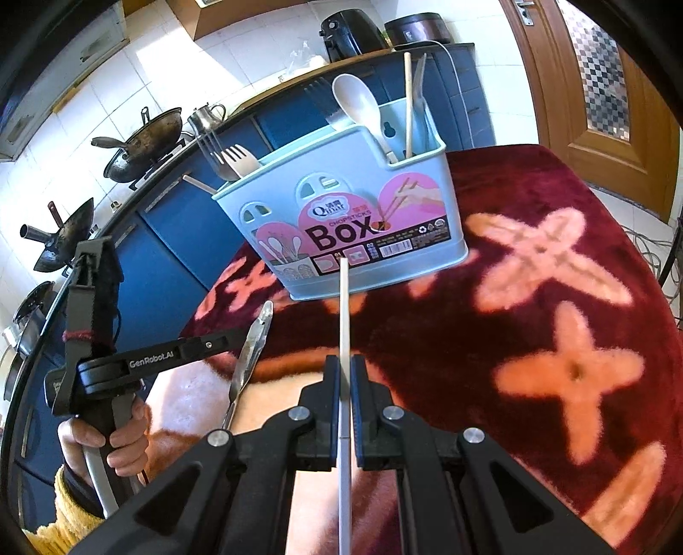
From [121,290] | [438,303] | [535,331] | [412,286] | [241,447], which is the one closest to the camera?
[241,447]

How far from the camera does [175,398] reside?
24.4 centimetres

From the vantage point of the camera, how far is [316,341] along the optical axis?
0.217 m

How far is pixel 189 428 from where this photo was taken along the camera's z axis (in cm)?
20.5

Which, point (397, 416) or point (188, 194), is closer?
point (397, 416)

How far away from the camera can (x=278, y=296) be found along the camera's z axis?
298 mm

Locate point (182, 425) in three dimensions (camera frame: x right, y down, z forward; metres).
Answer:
(-0.166, 0.134, 0.211)

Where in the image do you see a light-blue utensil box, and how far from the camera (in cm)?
[358,217], 18.9 cm

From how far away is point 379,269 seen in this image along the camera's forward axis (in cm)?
22.7

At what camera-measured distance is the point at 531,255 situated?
0.179 metres

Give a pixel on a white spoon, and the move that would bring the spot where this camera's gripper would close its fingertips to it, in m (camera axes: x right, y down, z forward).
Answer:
(356, 104), offset (0.010, -0.190, 0.040)

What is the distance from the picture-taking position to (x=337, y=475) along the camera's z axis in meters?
0.134

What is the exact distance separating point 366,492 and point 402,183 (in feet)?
0.657

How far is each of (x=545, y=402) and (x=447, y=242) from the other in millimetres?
145

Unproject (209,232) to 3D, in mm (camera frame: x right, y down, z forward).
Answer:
(-348, -167, 608)

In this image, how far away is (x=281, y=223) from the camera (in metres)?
0.201

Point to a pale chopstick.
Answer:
(343, 307)

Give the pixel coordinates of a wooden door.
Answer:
(597, 77)

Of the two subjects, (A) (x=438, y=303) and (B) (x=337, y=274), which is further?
(B) (x=337, y=274)

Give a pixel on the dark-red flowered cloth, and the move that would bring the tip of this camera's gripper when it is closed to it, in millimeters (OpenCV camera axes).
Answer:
[533,333], offset (124, -12, 8)

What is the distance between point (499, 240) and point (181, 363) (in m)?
0.275

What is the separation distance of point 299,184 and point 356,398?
0.487 ft

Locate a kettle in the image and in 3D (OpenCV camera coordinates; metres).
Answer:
[207,117], at (-0.519, -0.686, 0.731)
